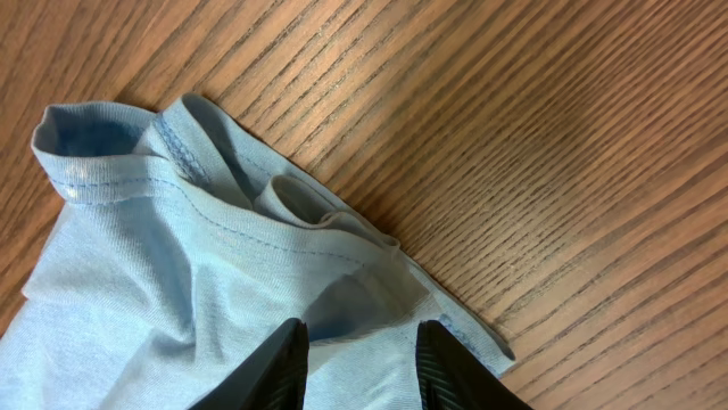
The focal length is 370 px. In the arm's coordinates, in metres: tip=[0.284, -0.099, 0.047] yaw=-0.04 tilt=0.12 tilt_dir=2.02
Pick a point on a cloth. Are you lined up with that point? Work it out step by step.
Cloth: pixel (206, 246)
Spot straight below the gripper: (367, 265)
Offset right in the image ≈ -0.058 m
Offset up in the image ≈ 0.006 m
Image right, in the arm's axes = (cos(yaw), sin(yaw)) = (cos(-0.04), sin(-0.04)) = (0.999, -0.040)
Image up, in the arm's axes = (-sin(yaw), cos(yaw)) = (0.040, 0.999)
Move = offset right * image right + offset up * image up = -0.058 * (0.999, -0.040) + 0.006 * (0.040, 0.999) = (-0.058, 0.008) m
New position = tip + move = (0.284, -0.099) + (-0.058, 0.008) = (0.226, -0.091) m
Length of the move = sqrt((-0.058)^2 + 0.008^2) = 0.059 m
Lined up (within 0.02 m)? 0.059 >= 0.02, so no
